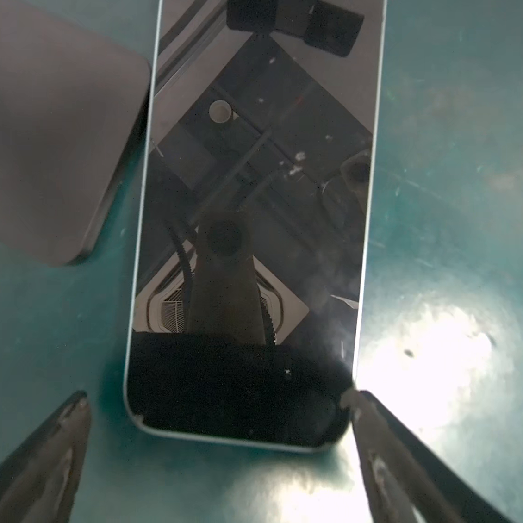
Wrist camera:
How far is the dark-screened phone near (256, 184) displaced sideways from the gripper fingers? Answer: right by 1.3 centimeters
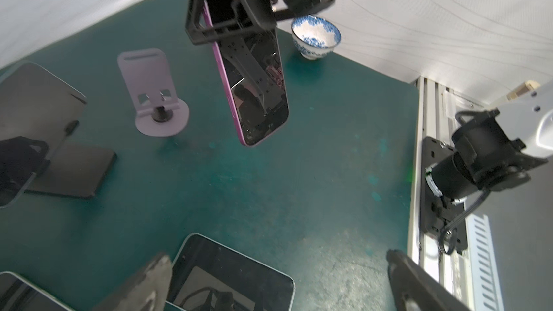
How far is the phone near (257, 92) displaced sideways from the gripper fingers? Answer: left by 1.8 centimeters
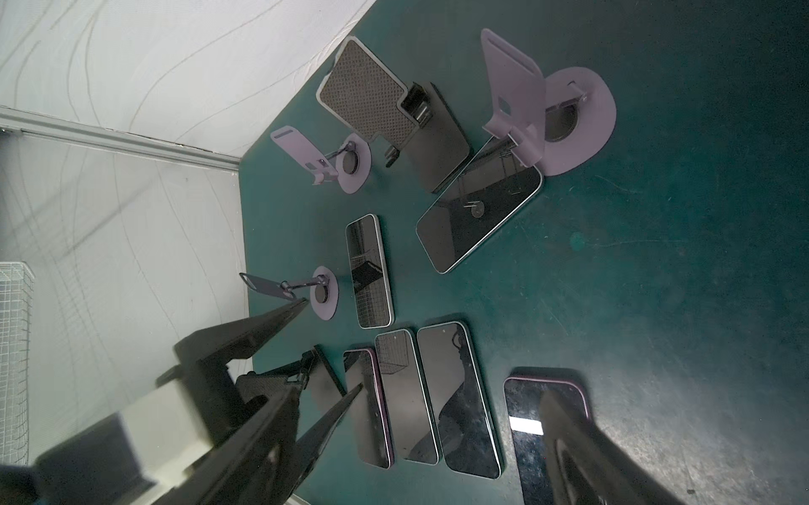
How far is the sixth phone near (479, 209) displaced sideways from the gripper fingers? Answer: right by 6.7 centimeters
